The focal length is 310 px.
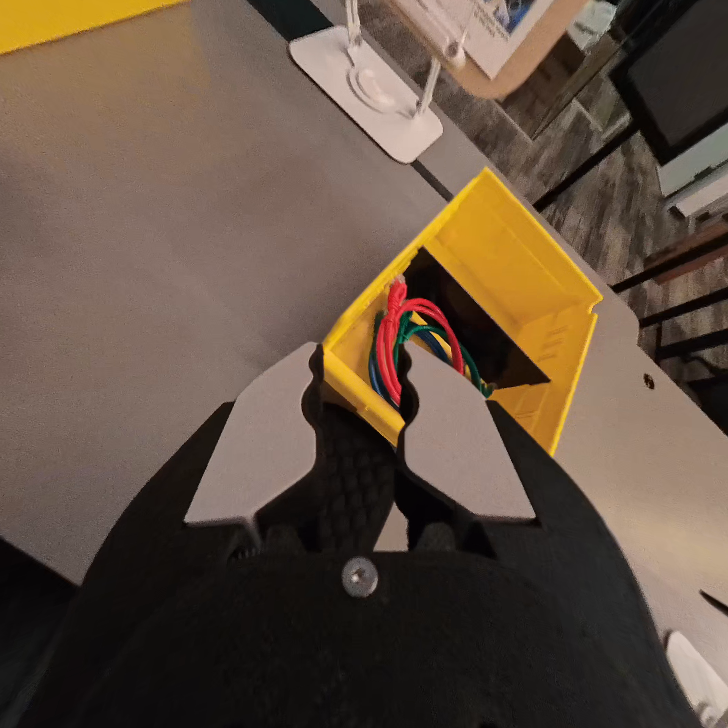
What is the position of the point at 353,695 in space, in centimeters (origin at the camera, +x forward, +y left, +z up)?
(3.9, 0.1, -4.2)

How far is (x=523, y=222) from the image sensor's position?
0.363m

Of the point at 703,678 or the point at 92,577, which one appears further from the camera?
the point at 703,678

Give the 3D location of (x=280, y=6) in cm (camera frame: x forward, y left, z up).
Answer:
(44.5, 12.2, 52.1)

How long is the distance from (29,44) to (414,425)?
19.32 inches

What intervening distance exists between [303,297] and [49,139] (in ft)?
0.833

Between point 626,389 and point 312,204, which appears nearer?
point 312,204

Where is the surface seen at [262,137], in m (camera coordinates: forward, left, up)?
(0.365, 0.121, 0.271)

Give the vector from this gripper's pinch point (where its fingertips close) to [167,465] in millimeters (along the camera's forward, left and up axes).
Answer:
(-71, 46, -31)

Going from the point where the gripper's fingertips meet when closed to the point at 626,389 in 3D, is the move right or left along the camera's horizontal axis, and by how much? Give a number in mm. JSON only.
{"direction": "right", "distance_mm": 470}

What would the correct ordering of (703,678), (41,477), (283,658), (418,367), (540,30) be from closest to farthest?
(283,658)
(418,367)
(41,477)
(540,30)
(703,678)

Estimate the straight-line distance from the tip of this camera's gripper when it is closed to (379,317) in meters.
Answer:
0.203

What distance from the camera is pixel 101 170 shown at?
28.0cm

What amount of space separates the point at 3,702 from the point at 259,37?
2.500 feet

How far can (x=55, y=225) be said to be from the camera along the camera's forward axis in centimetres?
25.3

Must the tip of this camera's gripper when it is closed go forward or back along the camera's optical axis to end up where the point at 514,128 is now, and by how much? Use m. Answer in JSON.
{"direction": "forward", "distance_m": 2.090}

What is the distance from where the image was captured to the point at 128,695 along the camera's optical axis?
39mm

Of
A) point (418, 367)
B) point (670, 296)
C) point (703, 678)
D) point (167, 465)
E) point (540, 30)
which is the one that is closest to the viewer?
point (167, 465)

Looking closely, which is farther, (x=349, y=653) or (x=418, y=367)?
(x=418, y=367)

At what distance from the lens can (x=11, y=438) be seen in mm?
206

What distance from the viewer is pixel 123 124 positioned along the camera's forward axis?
0.988ft

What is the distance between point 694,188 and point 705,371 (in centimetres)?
191.1

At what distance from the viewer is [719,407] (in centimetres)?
87.8

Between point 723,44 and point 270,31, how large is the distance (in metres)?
0.800

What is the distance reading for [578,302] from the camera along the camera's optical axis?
0.388m

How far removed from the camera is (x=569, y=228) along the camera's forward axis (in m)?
2.111

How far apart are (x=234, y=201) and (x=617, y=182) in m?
3.680
